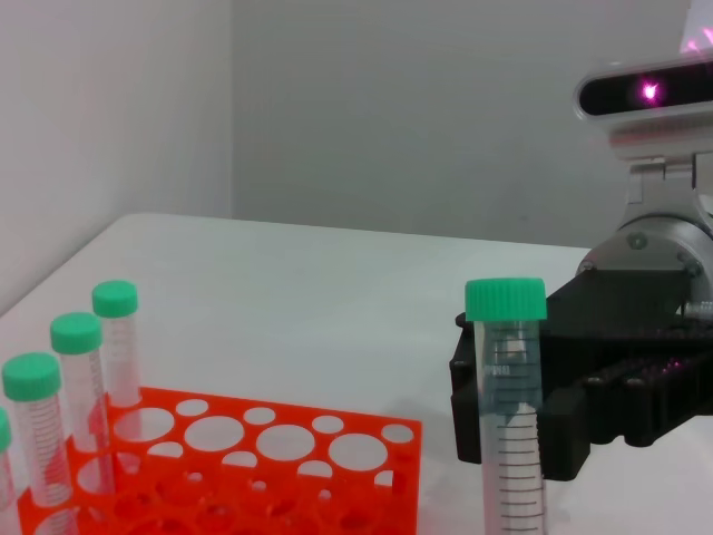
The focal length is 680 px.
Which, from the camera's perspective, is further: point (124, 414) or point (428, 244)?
point (428, 244)

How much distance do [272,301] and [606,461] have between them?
11.92 inches

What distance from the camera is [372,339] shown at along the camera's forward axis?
1.827ft

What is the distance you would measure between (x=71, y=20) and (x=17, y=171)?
16.1 centimetres

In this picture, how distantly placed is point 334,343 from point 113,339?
0.230 m

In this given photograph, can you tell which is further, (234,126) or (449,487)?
(234,126)

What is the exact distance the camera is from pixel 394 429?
1.226 feet

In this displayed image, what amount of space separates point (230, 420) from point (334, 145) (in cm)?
72.9

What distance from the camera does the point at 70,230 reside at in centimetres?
67.5

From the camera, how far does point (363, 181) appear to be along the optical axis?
1132 millimetres

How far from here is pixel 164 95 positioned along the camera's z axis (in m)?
0.852

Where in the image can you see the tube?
(506, 422)

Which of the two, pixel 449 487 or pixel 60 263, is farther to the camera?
pixel 60 263

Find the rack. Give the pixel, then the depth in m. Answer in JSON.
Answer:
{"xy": [409, 457], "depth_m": 0.332}

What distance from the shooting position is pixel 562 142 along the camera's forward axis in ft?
3.536

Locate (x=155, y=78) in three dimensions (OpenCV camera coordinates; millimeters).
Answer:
(-233, -231, 823)

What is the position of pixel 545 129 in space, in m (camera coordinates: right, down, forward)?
(0.308, -0.221, 1.071)

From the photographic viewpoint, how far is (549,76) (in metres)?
1.040

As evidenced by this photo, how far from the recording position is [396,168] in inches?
43.98
